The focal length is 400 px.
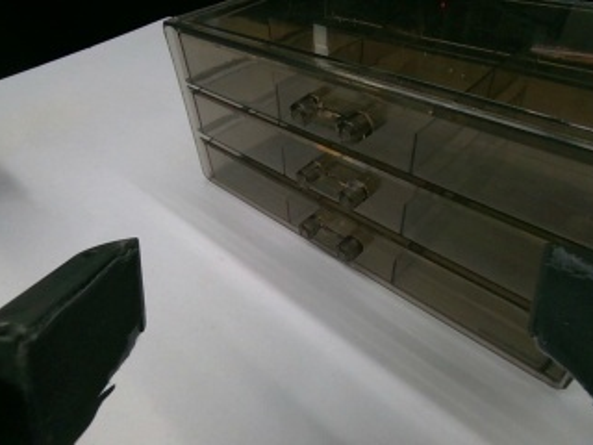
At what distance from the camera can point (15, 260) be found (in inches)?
9.65

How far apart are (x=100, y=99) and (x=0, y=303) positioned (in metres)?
0.245

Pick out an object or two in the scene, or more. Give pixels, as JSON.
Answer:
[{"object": "small clear handle", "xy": [332, 180]}]

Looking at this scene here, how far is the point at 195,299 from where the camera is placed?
212 millimetres

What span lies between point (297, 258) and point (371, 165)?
7.8 cm

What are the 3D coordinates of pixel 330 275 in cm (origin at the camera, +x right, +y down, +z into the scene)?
(1.8, 2.8, 21.6)

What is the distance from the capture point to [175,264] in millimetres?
232

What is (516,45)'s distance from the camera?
0.727 feet

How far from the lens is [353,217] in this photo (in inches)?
7.71

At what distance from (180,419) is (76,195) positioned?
0.190 m

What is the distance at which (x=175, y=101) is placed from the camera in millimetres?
380

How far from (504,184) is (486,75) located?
0.136 m

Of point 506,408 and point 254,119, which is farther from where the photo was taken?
point 254,119

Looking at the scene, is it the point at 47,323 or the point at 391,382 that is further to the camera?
the point at 391,382

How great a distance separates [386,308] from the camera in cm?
19.8

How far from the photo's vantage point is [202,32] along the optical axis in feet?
0.656

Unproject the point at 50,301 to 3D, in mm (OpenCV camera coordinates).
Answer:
(-37, 12, 60)
